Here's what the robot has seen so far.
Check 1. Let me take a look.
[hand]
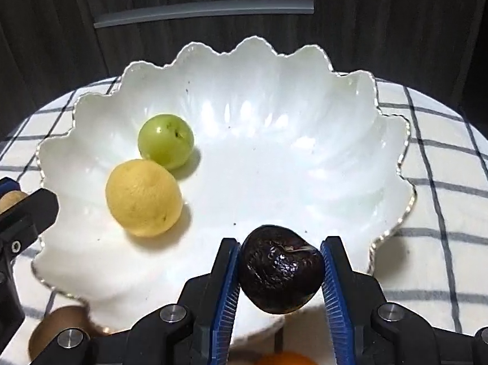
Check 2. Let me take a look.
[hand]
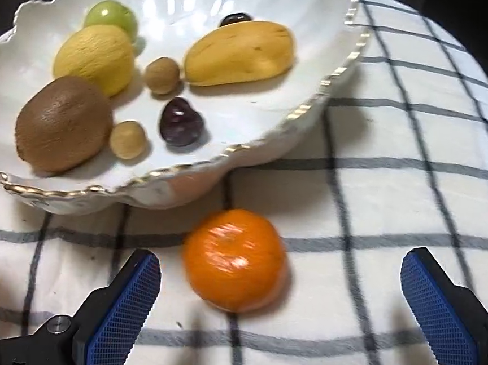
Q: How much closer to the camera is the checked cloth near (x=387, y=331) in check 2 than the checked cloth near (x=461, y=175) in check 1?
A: 5.7 in
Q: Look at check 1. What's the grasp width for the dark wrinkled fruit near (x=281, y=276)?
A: 1.1 in
